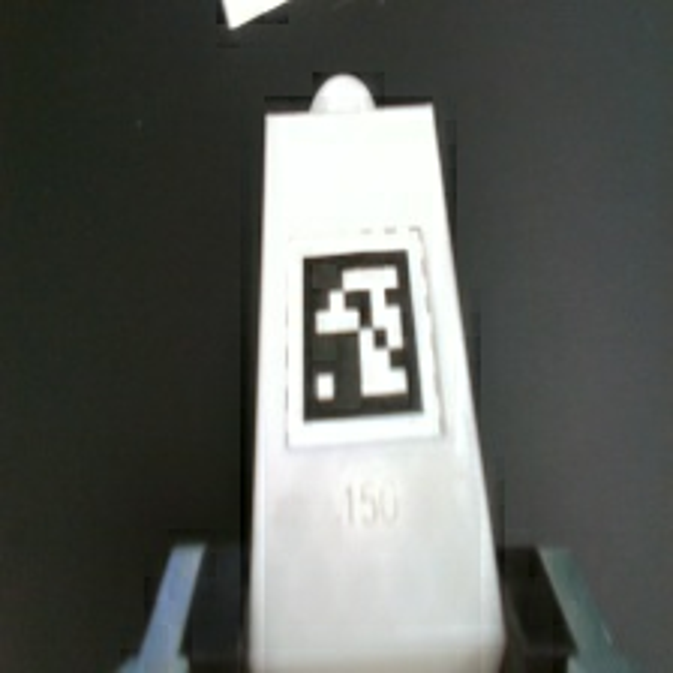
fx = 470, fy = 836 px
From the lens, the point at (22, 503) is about 0.138 m away.
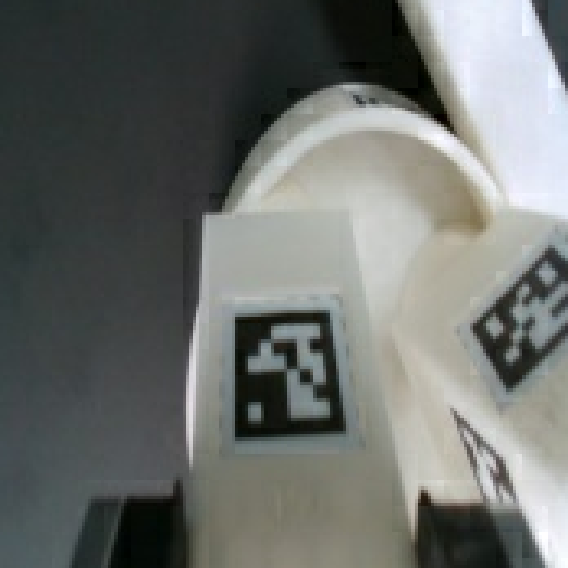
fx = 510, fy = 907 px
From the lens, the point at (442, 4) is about 0.128 m away.
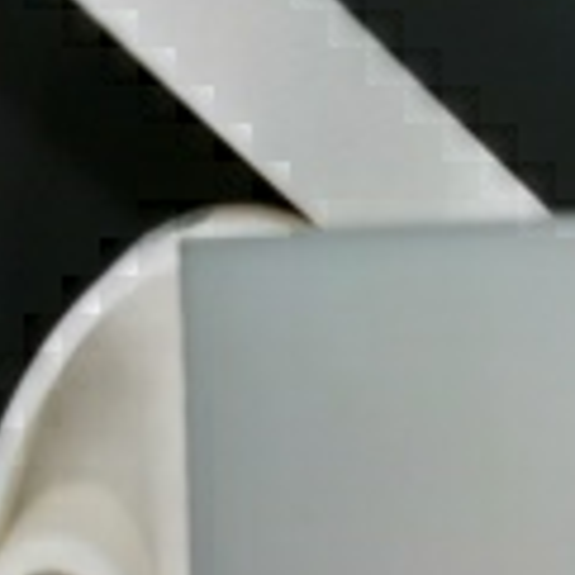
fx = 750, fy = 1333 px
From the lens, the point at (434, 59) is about 0.155 m away.
